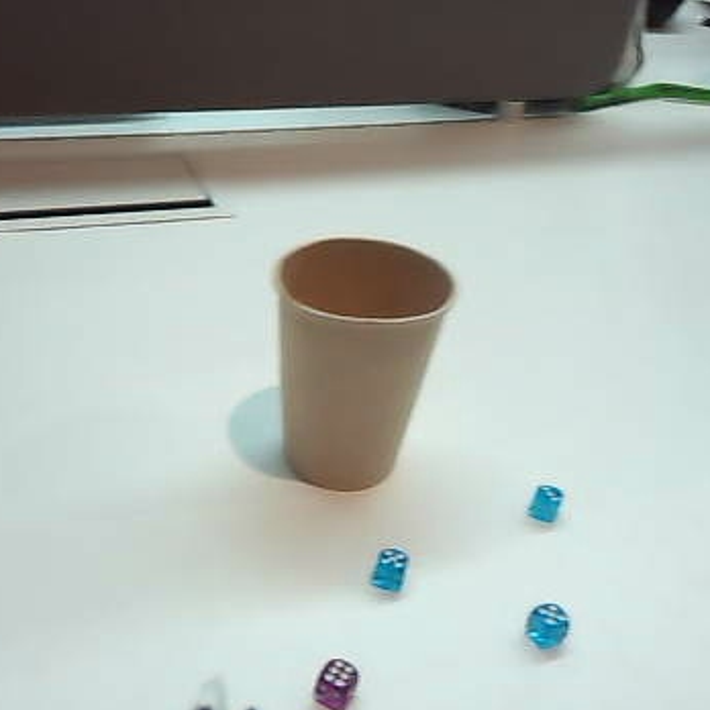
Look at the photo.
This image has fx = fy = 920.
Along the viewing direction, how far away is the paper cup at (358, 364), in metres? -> 0.362 metres.
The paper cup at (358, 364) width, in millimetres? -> 61 millimetres.
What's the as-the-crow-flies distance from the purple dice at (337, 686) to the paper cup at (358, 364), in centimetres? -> 12.1 centimetres.
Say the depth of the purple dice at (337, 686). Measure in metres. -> 0.309 metres.
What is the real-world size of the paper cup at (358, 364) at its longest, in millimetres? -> 110 millimetres.
